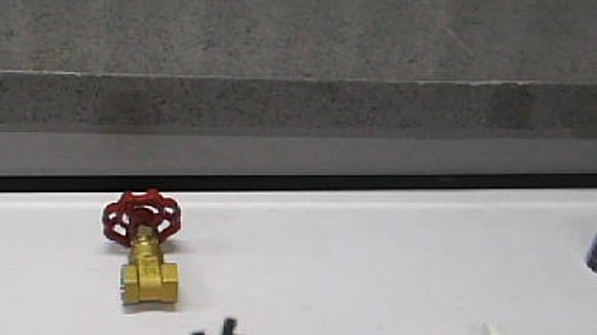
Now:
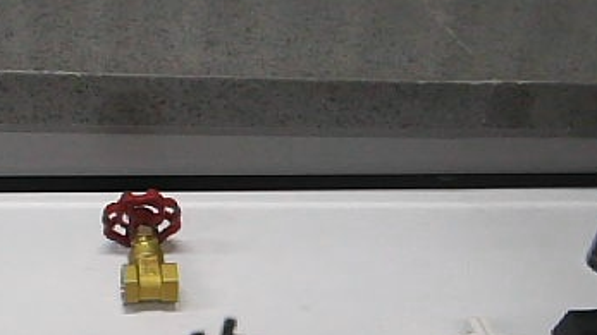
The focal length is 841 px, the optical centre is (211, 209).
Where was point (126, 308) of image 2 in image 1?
[126, 308]
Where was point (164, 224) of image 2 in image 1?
[164, 224]
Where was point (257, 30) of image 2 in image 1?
[257, 30]
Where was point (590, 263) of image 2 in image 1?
[590, 264]
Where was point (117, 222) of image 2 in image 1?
[117, 222]
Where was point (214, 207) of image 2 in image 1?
[214, 207]
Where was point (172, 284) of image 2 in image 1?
[172, 284]
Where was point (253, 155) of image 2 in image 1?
[254, 155]
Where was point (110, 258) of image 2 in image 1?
[111, 258]
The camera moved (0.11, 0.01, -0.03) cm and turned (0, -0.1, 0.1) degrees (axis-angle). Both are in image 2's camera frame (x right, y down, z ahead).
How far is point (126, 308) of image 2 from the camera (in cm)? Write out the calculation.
Same point in image 1: (126, 308)
Lens distortion: small
With the camera's turn undone = (126, 308) rotated by (0, 0.1, -0.1) degrees = (128, 308)
Disparity in x = 128 - 126 = 2 px, too small to triangulate
Estimated depth ≈ 51.4 cm
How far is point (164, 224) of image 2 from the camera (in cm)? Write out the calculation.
Same point in image 1: (164, 224)
Lens distortion: small
With the camera's turn undone = (164, 224) rotated by (0, 0.1, -0.1) degrees = (165, 224)
Disparity in x = 165 - 164 = 1 px, too small to triangulate
Estimated depth ≈ 57.5 cm
